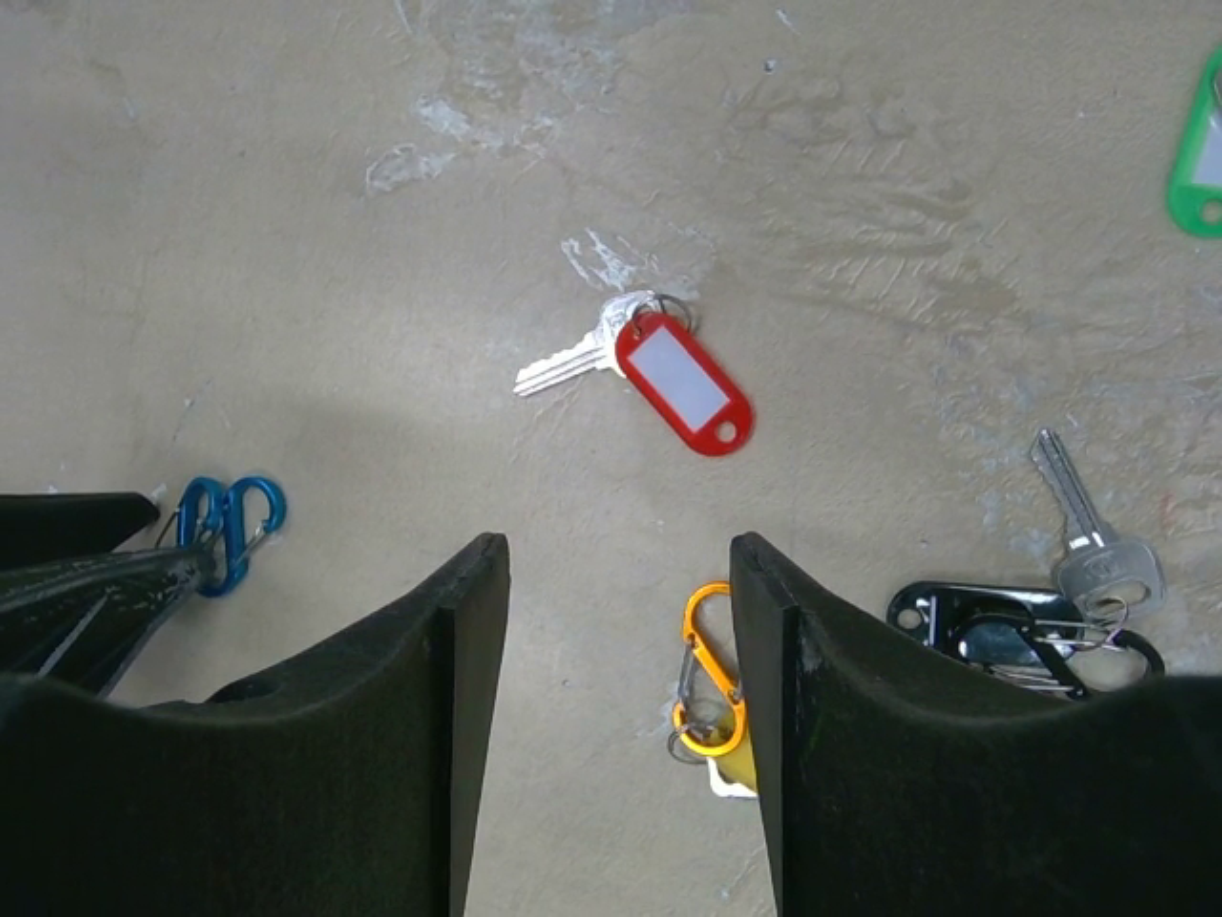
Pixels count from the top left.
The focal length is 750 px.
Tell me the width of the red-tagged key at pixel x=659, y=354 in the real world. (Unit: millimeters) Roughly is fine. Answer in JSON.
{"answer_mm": 21}
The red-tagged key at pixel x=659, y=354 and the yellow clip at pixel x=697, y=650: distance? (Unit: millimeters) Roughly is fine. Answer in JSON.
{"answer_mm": 88}
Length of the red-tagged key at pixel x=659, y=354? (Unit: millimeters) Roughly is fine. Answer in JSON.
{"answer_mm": 48}
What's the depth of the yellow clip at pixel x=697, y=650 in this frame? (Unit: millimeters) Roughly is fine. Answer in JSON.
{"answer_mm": 221}
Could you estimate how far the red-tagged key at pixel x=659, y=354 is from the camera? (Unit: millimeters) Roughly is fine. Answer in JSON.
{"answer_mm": 220}
